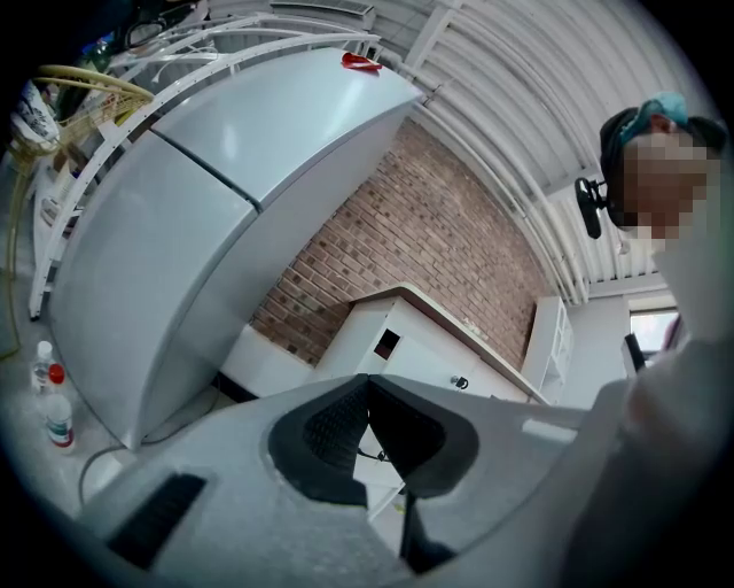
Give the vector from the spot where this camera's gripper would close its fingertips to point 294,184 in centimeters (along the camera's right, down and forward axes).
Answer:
(-16.0, -27.9, 20.9)

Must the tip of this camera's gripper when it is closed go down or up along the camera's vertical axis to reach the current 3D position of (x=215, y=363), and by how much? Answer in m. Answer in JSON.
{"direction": "down", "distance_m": 0.238}

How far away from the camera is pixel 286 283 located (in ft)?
2.691

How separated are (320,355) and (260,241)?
648mm

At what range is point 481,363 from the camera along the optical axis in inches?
18.05

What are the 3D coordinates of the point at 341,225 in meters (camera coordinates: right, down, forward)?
(-0.139, -0.367, 0.938)

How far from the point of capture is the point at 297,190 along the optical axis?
0.352 metres

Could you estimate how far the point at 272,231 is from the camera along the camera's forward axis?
0.387 meters

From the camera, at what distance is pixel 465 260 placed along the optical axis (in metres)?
1.201

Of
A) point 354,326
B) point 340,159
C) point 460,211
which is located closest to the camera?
point 340,159

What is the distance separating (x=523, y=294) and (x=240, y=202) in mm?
2249

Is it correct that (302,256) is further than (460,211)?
No

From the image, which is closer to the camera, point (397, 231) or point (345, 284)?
point (345, 284)

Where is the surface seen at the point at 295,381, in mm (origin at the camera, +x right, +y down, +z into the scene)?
(-342, 444, 749)

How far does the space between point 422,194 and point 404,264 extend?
59.2cm

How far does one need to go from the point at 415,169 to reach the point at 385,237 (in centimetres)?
69.6

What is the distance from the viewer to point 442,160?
128.5 centimetres

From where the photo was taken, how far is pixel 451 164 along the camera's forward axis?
1.318 m

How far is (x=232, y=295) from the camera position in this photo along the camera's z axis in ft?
1.278

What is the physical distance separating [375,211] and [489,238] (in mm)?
1108

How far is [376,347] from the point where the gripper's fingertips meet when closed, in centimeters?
26.5

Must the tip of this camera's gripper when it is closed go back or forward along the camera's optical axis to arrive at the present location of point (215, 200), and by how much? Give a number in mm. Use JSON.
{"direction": "forward", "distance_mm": 113}

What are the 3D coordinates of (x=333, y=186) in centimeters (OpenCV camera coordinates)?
(-11.6, -37.2, 55.8)

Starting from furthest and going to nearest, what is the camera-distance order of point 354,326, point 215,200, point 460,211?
1. point 460,211
2. point 354,326
3. point 215,200

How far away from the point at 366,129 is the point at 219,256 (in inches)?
19.83

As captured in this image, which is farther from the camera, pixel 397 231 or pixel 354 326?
pixel 397 231

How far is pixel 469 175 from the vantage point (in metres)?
1.389
